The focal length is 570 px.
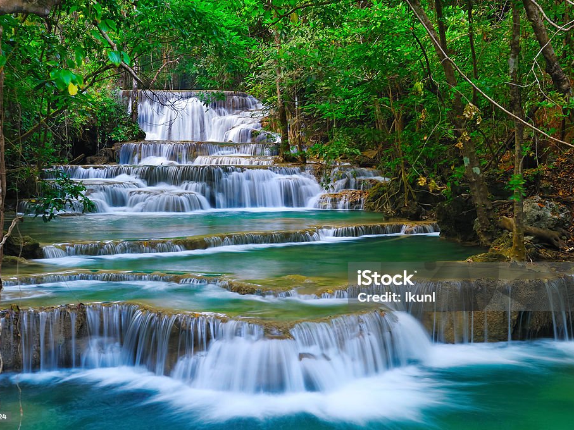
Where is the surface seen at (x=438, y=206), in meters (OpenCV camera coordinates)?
(3.02, -0.17, 11.44)

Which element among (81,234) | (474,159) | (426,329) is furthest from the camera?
(81,234)

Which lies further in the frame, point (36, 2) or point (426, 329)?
point (426, 329)

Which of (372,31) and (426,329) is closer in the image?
(426,329)

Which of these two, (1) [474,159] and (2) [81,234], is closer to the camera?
(1) [474,159]

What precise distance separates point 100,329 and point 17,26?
3.28 m

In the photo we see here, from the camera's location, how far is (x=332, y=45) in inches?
439

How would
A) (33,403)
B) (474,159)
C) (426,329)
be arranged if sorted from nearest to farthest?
(33,403) < (426,329) < (474,159)

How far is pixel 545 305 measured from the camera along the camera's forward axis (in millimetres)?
7157

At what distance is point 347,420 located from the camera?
5.26 meters

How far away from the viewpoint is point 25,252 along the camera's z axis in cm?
930

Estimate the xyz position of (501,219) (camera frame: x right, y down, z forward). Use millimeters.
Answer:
(3586, 69, 9584)

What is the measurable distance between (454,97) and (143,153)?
16.3 m

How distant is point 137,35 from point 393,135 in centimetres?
620

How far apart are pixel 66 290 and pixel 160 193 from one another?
9.47 meters

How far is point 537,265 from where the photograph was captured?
7.99 metres

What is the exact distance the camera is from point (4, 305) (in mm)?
6308

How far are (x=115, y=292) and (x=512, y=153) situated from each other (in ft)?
27.3

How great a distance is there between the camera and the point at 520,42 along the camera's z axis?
898cm

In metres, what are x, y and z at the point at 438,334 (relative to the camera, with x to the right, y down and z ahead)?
(1.85, 1.46, 6.99)

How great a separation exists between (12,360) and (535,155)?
950 centimetres

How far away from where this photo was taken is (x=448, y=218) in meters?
11.2

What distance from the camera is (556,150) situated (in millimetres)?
11106
